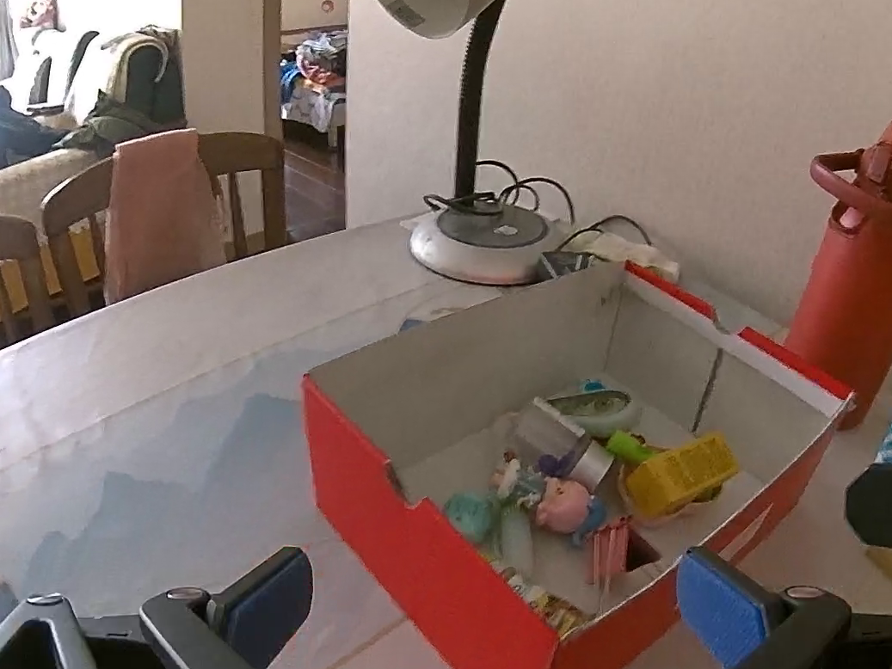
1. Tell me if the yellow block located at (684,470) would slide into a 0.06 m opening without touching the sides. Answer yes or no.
yes
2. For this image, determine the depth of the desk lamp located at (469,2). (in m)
around 0.399 m
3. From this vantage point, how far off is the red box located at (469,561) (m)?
around 0.257 m
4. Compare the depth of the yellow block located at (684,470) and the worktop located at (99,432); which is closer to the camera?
the yellow block
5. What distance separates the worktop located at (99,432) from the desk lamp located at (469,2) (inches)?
around 16.7 in
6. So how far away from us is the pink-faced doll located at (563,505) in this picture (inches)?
around 14.9 in
